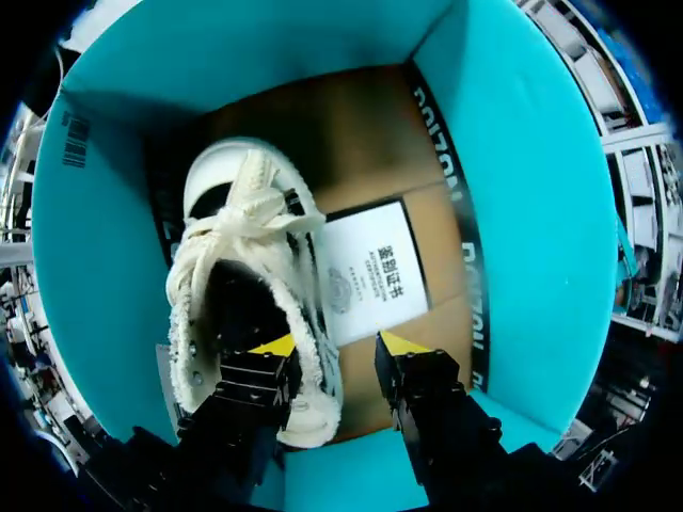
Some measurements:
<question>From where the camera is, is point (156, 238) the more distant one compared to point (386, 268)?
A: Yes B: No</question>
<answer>B</answer>
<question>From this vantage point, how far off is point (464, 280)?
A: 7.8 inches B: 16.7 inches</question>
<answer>A</answer>
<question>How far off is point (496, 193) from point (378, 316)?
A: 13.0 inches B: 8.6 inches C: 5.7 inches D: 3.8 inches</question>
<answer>C</answer>
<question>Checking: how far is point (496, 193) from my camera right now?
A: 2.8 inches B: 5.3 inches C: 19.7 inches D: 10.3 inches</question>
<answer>B</answer>
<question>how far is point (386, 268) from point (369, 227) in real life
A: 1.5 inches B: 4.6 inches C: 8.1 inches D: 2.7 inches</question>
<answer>A</answer>
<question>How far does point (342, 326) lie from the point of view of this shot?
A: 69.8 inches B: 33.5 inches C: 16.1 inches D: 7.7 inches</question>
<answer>D</answer>
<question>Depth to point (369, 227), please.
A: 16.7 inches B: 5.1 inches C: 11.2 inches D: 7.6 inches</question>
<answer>D</answer>
